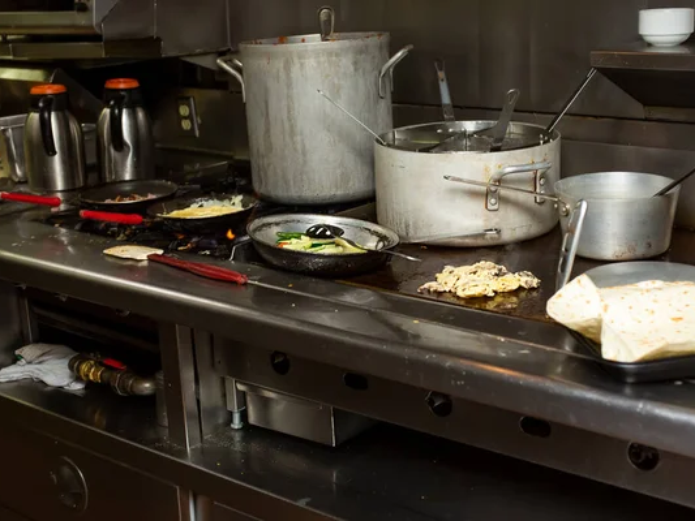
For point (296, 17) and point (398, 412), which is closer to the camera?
point (398, 412)

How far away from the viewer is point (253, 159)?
2312mm

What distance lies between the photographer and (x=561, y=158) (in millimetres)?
2251

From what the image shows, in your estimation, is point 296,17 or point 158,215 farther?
point 296,17

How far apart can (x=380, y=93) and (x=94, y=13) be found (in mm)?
770

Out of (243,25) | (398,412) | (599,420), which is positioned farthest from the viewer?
(243,25)

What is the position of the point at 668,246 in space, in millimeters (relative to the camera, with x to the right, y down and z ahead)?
(612, -26, 1871)

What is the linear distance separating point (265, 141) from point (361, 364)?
2.86ft

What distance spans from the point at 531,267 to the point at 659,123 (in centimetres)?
51

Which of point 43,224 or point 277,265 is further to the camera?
point 43,224

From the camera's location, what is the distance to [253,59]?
219 cm

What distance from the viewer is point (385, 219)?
2.02 meters

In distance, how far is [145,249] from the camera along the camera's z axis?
2016 mm

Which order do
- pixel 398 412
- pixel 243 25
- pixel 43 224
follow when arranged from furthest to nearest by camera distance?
pixel 243 25 → pixel 43 224 → pixel 398 412

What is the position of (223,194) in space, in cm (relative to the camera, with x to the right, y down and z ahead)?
(-30, -16, 240)

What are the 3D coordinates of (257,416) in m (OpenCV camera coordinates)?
(-0.17, 0.30, 1.91)

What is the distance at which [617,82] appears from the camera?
6.55 feet

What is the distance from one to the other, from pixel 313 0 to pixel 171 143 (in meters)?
0.75

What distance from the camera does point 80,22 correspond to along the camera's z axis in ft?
8.14

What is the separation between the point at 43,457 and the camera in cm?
216

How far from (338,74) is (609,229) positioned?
0.72m

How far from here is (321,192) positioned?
2.23 m

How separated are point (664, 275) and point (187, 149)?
6.08 ft
